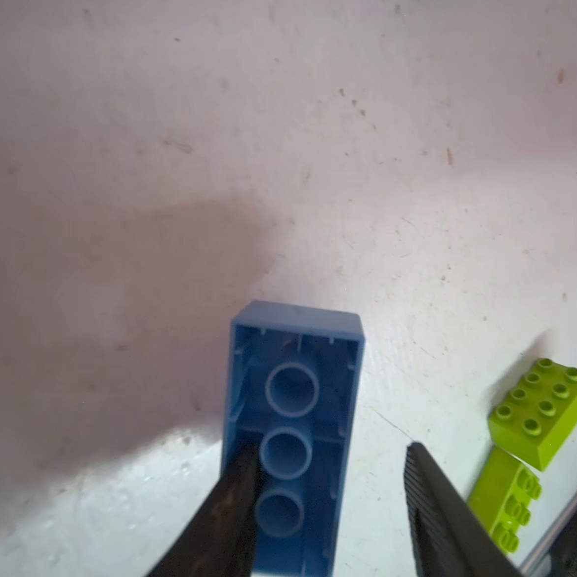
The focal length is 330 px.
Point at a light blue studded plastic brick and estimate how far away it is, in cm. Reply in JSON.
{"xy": [293, 420], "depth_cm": 8.4}
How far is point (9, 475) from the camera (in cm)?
8.9
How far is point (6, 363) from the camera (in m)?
0.085
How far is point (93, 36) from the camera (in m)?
0.085
